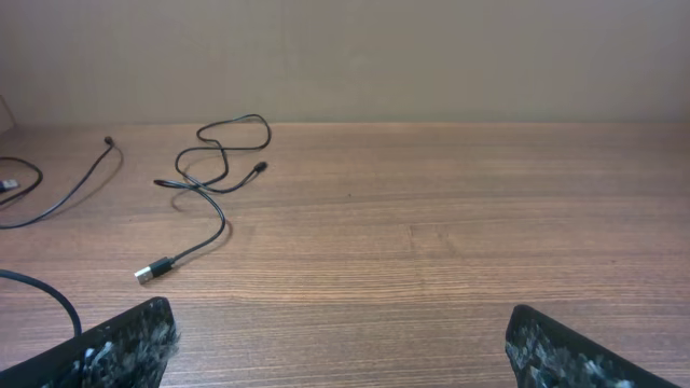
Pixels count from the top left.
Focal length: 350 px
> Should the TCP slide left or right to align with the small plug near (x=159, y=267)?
left
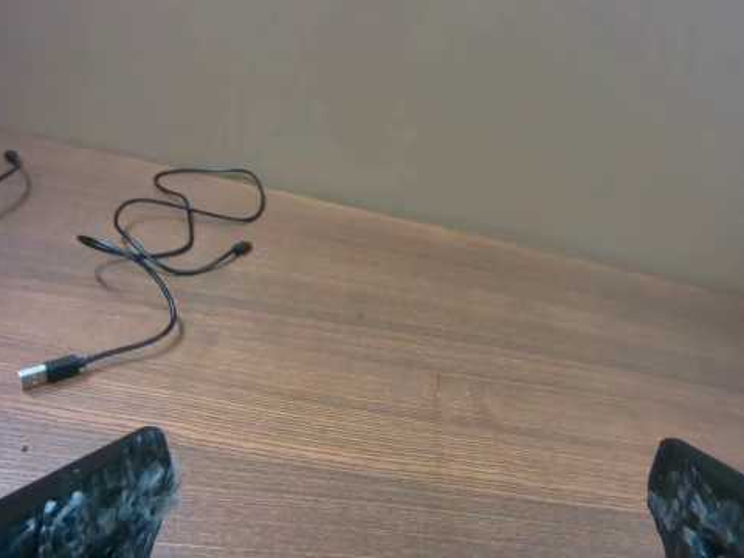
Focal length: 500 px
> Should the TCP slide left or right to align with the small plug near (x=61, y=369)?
left
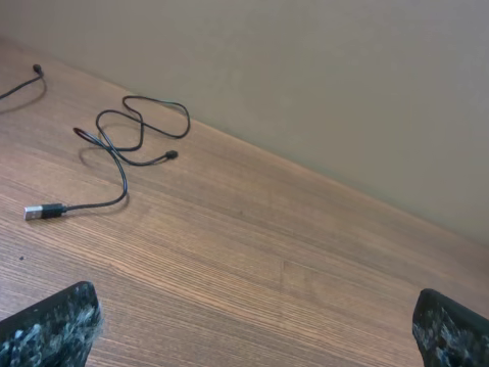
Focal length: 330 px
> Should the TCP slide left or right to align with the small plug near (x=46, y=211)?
left
